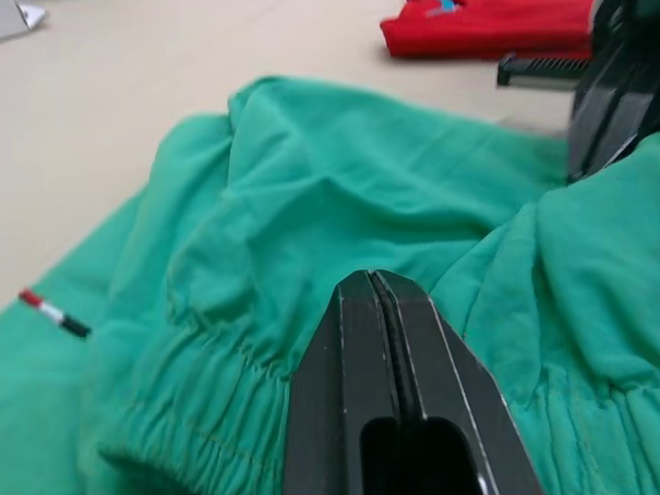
Is the camera closer to the gathered waistband at pixel (194, 425) than to point (599, 118)? Yes or no? Answer: Yes.
Estimate the camera's range to point (515, 397). Tell me briefly. Answer: The camera is 8.0 cm from point (515, 397).
What's the camera depth reading for point (147, 240)? Tell me briefly. Answer: Estimated at 11.2 cm.
Estimate the camera's range to point (217, 352). Tell me briefly. Answer: It's roughly 7.8 cm from the lens.
